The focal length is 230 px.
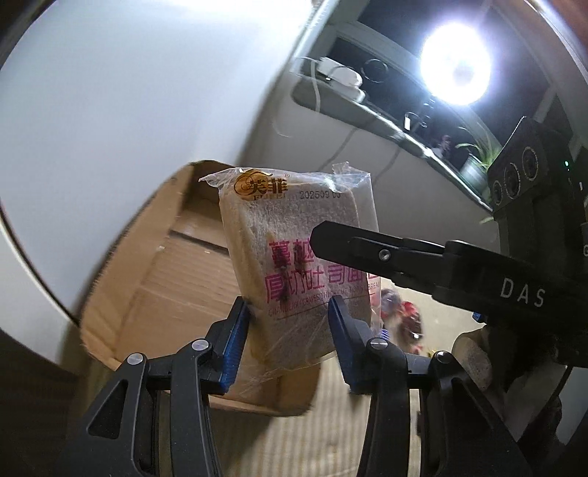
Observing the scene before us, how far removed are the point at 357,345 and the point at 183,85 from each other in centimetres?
22.1

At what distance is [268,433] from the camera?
0.473 ft

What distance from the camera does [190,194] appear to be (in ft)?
0.908

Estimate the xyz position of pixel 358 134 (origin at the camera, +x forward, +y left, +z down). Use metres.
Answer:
(0.534, -0.185, -0.293)

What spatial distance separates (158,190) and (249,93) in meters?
0.268

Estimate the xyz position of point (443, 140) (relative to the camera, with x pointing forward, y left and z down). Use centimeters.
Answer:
(103.6, -93.8, -62.9)

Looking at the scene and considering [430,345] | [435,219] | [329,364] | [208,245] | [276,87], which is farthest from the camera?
[435,219]

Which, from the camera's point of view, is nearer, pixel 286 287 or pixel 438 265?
pixel 438 265

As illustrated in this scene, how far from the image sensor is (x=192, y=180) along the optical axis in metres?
0.264

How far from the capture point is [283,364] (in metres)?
0.106

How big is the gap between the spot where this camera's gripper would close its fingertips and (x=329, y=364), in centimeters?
13.5

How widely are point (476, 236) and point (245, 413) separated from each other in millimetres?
965

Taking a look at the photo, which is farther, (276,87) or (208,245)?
(276,87)

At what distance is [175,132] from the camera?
18.0 cm

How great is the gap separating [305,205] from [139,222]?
0.148 metres

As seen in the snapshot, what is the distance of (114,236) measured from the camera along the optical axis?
5.77 inches

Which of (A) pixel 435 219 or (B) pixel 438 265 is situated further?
(A) pixel 435 219

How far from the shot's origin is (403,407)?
0.043 metres

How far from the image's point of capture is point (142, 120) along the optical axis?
120 mm

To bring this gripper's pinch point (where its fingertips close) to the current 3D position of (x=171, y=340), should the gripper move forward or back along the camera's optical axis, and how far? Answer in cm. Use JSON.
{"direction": "forward", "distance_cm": 3.6}

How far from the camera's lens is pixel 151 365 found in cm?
6.4

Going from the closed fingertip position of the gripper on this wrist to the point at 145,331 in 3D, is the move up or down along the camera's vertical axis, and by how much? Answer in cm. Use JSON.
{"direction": "down", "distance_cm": 4.2}

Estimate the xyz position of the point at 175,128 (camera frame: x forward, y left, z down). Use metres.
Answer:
(0.176, 0.108, -0.110)

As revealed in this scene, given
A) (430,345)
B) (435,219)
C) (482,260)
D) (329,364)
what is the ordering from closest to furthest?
(482,260) < (329,364) < (430,345) < (435,219)

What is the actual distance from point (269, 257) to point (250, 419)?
15.2 cm

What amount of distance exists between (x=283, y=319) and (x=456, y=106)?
1500 mm

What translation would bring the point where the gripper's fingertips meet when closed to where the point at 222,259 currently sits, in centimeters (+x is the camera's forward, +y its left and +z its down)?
(11.7, 7.5, -1.7)
